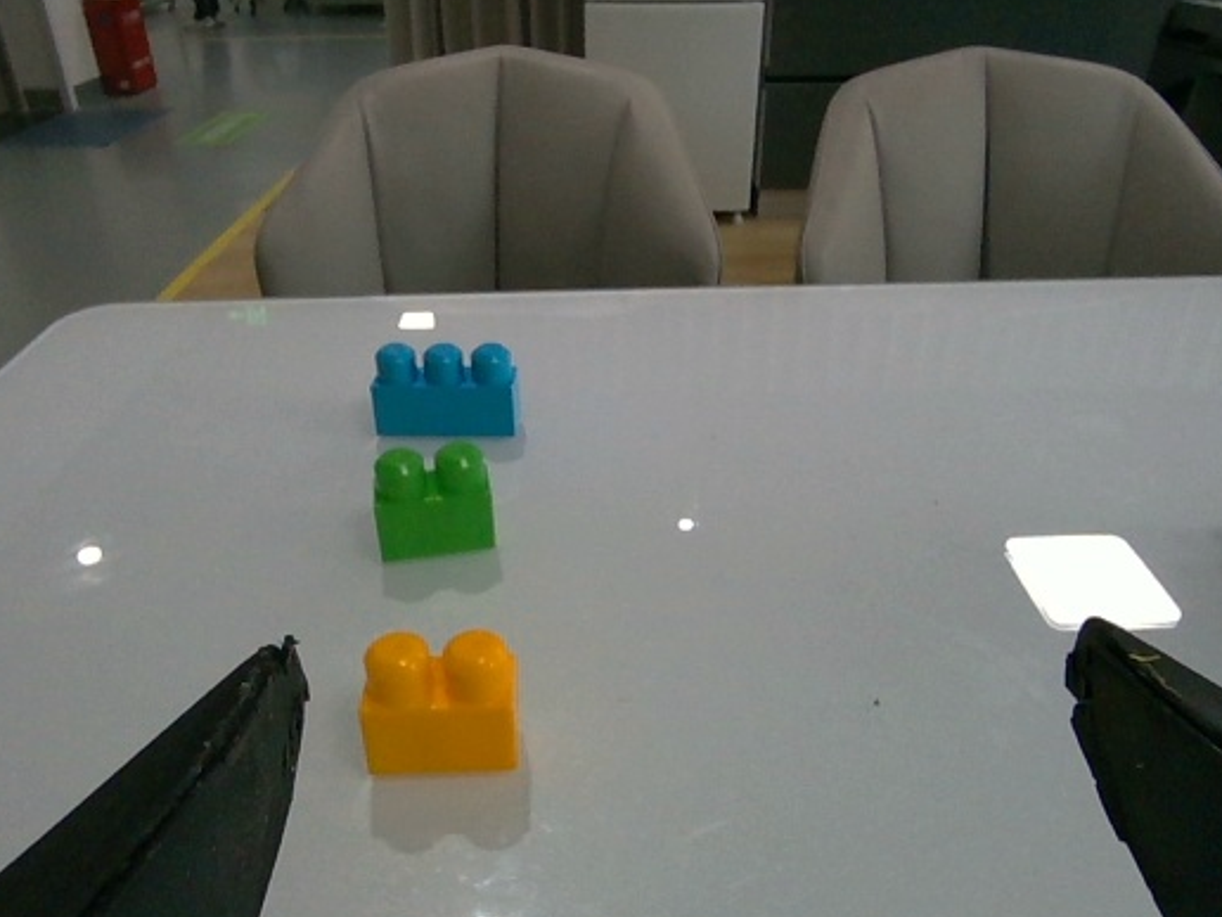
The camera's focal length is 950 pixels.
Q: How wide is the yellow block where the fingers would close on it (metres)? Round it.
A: 0.06 meters
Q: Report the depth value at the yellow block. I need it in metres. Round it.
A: 0.38 meters
